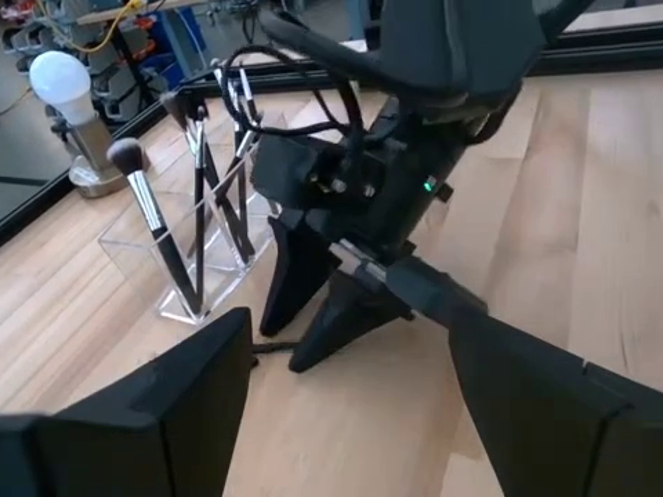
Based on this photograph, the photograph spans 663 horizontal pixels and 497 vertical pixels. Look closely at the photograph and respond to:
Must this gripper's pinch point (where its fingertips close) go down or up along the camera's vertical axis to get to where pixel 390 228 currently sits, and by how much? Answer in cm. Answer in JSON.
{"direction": "up", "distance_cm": 3.1}

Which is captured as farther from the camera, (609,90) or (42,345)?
(609,90)

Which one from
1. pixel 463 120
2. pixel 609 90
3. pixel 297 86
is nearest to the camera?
pixel 463 120

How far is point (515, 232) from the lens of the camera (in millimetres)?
327

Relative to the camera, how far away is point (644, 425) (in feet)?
0.184

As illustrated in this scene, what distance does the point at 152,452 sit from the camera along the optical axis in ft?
0.178

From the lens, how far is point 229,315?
0.098 meters

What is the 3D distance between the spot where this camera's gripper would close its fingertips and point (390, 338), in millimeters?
179

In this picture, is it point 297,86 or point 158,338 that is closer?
point 158,338

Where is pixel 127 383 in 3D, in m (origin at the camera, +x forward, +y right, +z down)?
(0.067, -0.031, 0.021)

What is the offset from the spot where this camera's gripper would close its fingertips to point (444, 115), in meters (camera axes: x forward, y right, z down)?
(0.083, 0.042, -0.077)

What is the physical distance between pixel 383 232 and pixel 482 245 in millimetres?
118

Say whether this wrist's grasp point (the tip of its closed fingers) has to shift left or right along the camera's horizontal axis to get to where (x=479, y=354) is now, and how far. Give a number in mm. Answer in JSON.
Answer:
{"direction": "right", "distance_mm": 24}

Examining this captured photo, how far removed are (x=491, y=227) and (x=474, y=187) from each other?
0.054m

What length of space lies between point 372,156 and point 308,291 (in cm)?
11.3

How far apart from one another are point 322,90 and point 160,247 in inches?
15.08

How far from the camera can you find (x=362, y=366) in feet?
0.893

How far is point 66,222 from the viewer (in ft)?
1.645

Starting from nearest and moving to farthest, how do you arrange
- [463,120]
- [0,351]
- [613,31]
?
1. [463,120]
2. [0,351]
3. [613,31]

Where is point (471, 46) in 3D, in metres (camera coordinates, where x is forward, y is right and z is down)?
(0.181, 0.056, -0.081)

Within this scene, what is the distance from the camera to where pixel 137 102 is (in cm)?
289.4

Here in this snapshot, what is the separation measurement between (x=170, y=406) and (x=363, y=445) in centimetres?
19.7

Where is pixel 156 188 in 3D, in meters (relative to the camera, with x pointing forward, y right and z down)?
(0.512, -0.203, -0.070)

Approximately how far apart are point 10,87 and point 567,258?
4784 mm

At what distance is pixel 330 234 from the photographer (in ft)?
0.834

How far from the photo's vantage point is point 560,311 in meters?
0.270

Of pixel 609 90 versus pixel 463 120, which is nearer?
pixel 463 120
